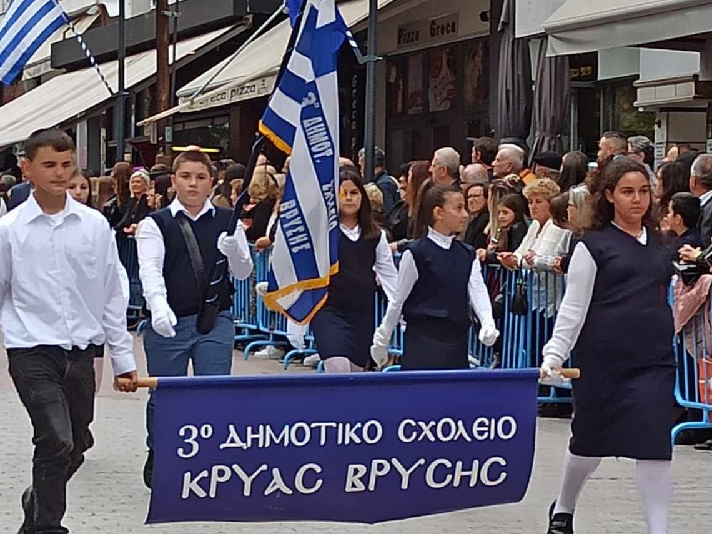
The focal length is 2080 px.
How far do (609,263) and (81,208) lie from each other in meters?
2.25

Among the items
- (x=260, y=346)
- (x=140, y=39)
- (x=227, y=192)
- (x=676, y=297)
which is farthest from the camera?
(x=140, y=39)

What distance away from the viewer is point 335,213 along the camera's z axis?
35.8ft

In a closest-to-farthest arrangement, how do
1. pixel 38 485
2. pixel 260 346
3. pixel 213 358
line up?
pixel 38 485, pixel 213 358, pixel 260 346

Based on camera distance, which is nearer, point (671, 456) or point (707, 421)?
point (671, 456)

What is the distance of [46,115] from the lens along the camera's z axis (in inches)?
1414

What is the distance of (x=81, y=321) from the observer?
8577 mm

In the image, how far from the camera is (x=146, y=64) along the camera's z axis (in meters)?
35.6

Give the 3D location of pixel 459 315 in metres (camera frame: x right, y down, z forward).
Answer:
(0.55, 0.26, 10.98)

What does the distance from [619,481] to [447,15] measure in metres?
17.0

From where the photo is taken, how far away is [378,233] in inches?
457

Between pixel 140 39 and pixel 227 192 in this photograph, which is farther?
pixel 140 39

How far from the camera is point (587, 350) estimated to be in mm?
8967

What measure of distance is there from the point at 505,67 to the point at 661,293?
12834 mm

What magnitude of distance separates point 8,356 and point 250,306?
12410mm

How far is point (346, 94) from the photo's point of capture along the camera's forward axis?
29.6m

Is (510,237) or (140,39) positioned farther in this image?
(140,39)

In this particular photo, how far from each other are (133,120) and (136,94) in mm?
2662

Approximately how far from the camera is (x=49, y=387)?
8478 mm

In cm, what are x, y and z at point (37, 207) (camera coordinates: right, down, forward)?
(-132, -25, 864)

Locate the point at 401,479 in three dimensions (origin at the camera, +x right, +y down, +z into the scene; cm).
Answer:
(20, 93, 903)

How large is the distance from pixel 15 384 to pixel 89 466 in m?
3.55

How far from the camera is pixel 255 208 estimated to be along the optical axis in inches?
686
